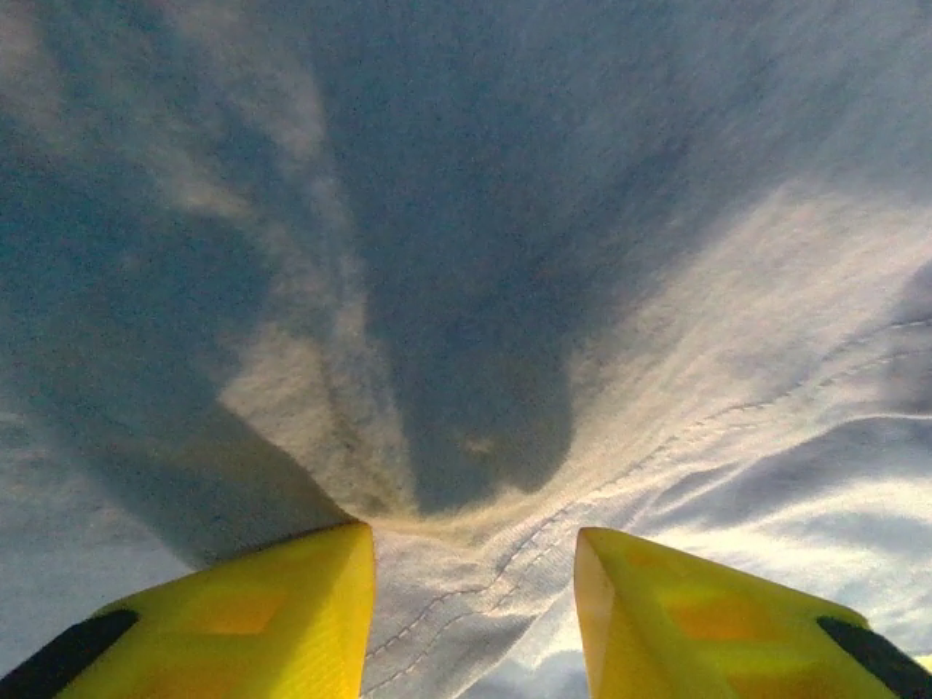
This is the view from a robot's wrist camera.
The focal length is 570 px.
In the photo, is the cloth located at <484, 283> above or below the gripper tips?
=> In the photo, the cloth located at <484, 283> is above the gripper tips.
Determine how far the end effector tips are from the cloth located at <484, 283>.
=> The gap from the gripper tips to the cloth located at <484, 283> is around 46 millimeters.
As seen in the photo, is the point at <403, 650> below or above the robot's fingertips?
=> In the photo, the point at <403, 650> is below the robot's fingertips.
